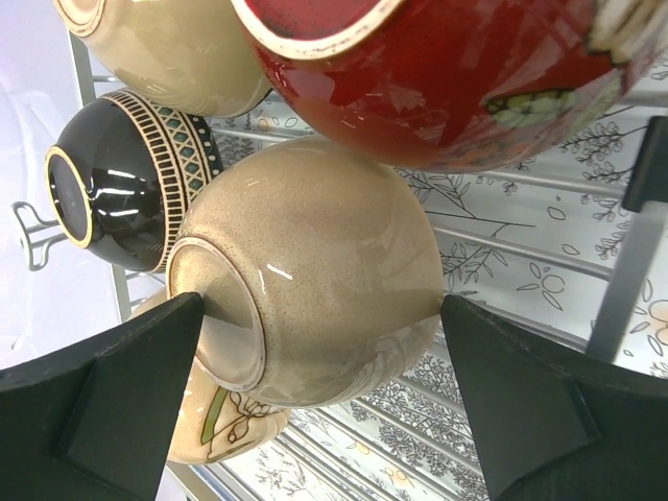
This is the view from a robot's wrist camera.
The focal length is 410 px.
[request] With x increasing rightward, is the step dx from the image centre to the dish rack at 501,223 positive?
[reply] Yes.
[request] To push the painted bowl at 224,432 off the farther of the photo's left and right edges, which side of it do I poke, right or left?
[reply] Left.
